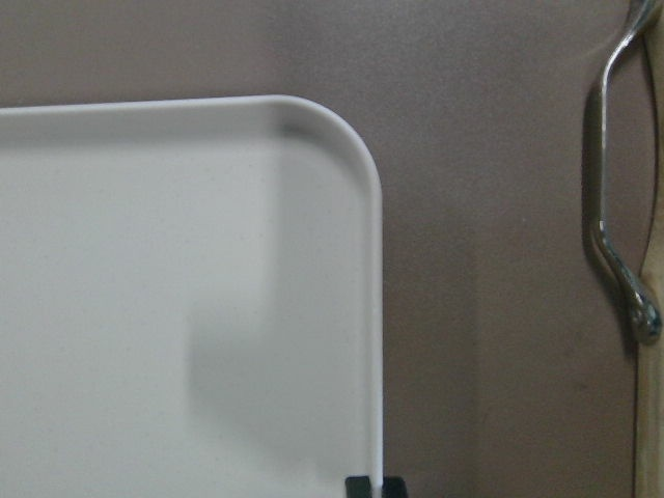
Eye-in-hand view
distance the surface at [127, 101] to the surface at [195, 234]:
2 inches
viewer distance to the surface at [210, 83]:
7 inches
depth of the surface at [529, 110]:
7 inches
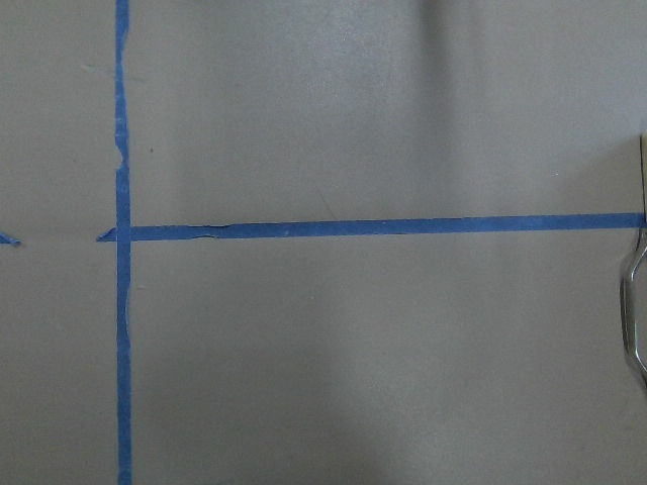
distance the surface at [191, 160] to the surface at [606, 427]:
13 inches
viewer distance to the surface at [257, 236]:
13 inches
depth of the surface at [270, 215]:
13 inches
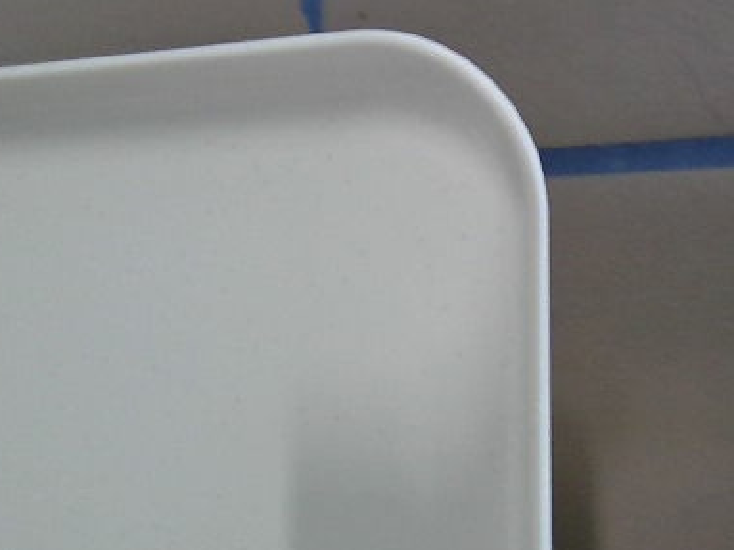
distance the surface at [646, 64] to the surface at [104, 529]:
8 inches
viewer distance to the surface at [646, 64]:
11 inches
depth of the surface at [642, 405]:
11 inches
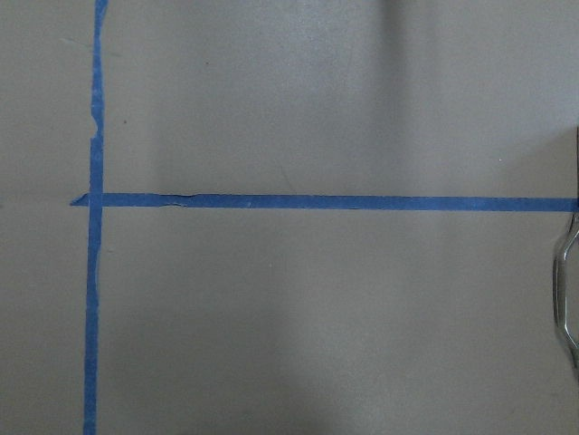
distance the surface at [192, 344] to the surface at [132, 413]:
3 inches
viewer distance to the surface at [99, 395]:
12 inches
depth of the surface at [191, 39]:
12 inches
